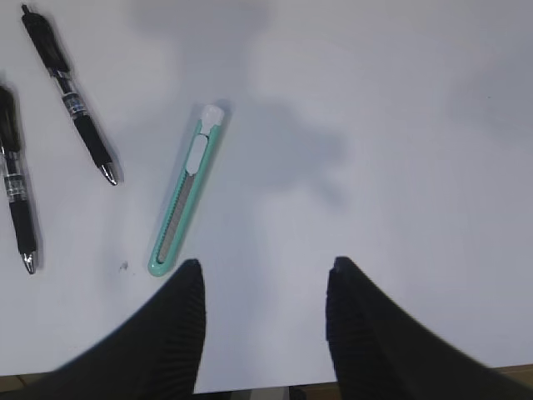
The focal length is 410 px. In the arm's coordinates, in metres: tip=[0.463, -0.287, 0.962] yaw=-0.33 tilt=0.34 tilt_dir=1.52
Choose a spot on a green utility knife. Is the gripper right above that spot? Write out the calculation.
Green utility knife: at (180, 210)
Where the gripper would land: (282, 195)
Offset right in the picture ≈ -0.073 m
Offset up in the picture ≈ -0.010 m
Picture right, in the arm's axes = (cos(yaw), sin(yaw)) = (cos(-0.33), sin(-0.33)) = (0.946, -0.324)
Picture up, in the arm's axes = (-sin(yaw), cos(yaw)) = (0.324, 0.946)
Move = offset right × picture right + offset up × picture up = -0.073 × (0.946, -0.324) + (-0.010) × (0.324, 0.946) = (-0.072, 0.014) m
Goal = tip + move = (0.463, -0.287) + (-0.072, 0.014) = (0.391, -0.273) m
Distance to move = √((-0.072)² + 0.014²) = 0.073 m
Lined up (within 0.02 m)? 0.073 ≥ 0.02, so no
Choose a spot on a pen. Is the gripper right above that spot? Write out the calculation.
Pen: at (37, 27)
Where the gripper would land: (282, 195)
Offset right in the picture ≈ -0.177 m
Offset up in the picture ≈ 0.121 m
Picture right, in the arm's axes = (cos(yaw), sin(yaw)) = (cos(-0.33), sin(-0.33)) = (0.946, -0.324)
Picture up, in the arm's axes = (-sin(yaw), cos(yaw)) = (0.324, 0.946)
Move = offset right × picture right + offset up × picture up = -0.177 × (0.946, -0.324) + 0.121 × (0.324, 0.946) = (-0.128, 0.172) m
Goal = tip + move = (0.463, -0.287) + (-0.128, 0.172) = (0.335, -0.115) m
Distance to move = √((-0.128)² + 0.172²) = 0.214 m
Lined up (within 0.02 m)? 0.214 ≥ 0.02, so no
